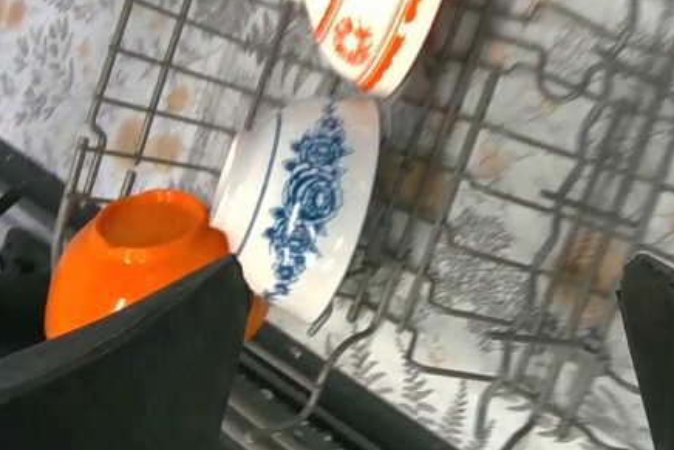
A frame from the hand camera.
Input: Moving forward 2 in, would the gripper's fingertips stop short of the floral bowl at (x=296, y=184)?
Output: Yes
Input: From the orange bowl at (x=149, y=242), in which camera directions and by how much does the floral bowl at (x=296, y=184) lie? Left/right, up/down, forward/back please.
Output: Right by 3.3 in, up by 1.1 in, back by 1.8 in
